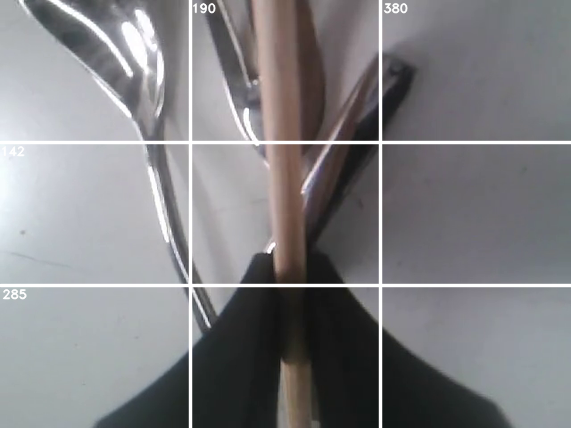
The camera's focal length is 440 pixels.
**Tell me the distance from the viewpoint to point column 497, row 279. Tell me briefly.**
About 13.2 centimeters.

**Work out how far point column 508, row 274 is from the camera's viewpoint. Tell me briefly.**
13.0 centimeters.

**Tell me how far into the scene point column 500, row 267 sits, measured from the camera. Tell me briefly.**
Somewhere near 12.9 centimeters.

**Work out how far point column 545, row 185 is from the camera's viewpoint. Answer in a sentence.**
It's about 11.5 centimeters away.

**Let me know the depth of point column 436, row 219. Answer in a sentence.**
The depth is 12.8 centimeters.

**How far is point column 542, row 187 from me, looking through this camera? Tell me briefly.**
Somewhere near 11.6 centimeters.

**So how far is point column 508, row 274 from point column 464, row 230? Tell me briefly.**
roughly 1.9 centimeters

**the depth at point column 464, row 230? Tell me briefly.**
About 12.7 centimeters.

